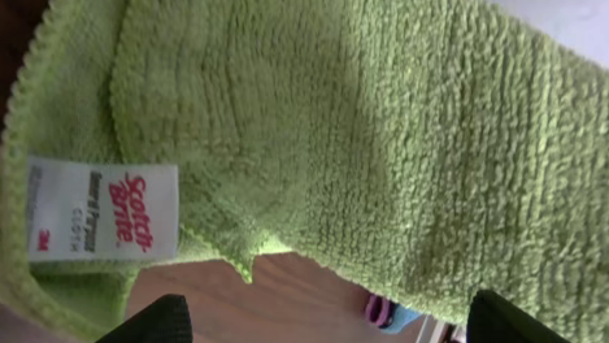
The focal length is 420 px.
Measure the surface at (x=130, y=20) to the surface at (x=175, y=38), straight line. Report lengths in centimetres.
Answer: Looks like 1.1 cm.
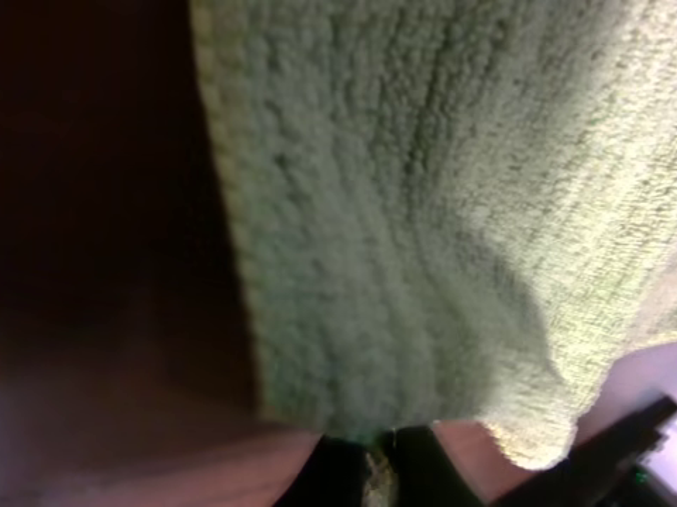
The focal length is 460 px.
Measure the surface at (x=162, y=206) to the surface at (x=203, y=435), straight line. Report lengths in centimetres.
Answer: Looks like 4.6 cm.
